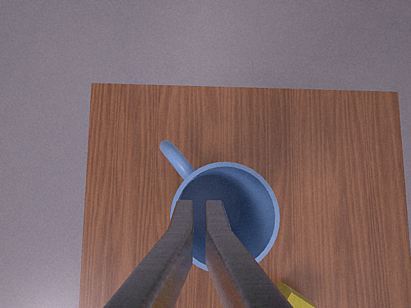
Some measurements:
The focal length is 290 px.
1. What distance separates the mug seen at (238, 198) from the camera in inches?
11.5 inches
2. Pixel (102, 26) is how far from the camera in inches?
12.2 inches
3. How far back from the lens is pixel (371, 124) in inches?
12.5 inches
4. Guess how far pixel (201, 146) is from the lens. (Unit: inches)
11.9 inches
5. Pixel (299, 290): more than 7.6 inches from the lens or not?
yes
6. How far is pixel (260, 11) located from the mug seen at (238, 198) in inches?
8.4 inches
7. How far from the camera would you say pixel (260, 11) is in inches?
12.8 inches
8. what is distance of pixel (119, 133) to the camera
(Unit: inches)
11.7 inches
